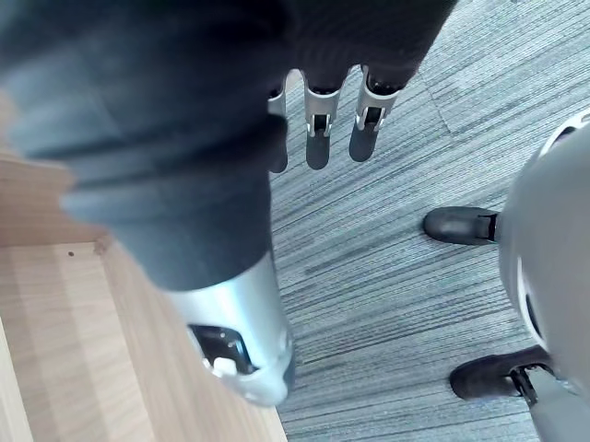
Let me know how far beyond pixel (410, 348) pixel (293, 190) sits along the viewing direction. -> 91 mm.
Which one is less deep in the scene, pixel (298, 296) or pixel (439, 123)? -> Pixel (439, 123).
I'd like the distance from the camera to pixel (430, 258). -> 543 mm.
Please report the distance between the lens and pixel (309, 312). -> 644 mm.
Work out how far pixel (438, 238) is from the camera's viewpoint. -> 526 mm.
Work out how far pixel (439, 123) is from pixel (293, 190). -> 317 mm.
Q: distance between pixel (438, 238) and pixel (430, 258)? -> 42 mm.
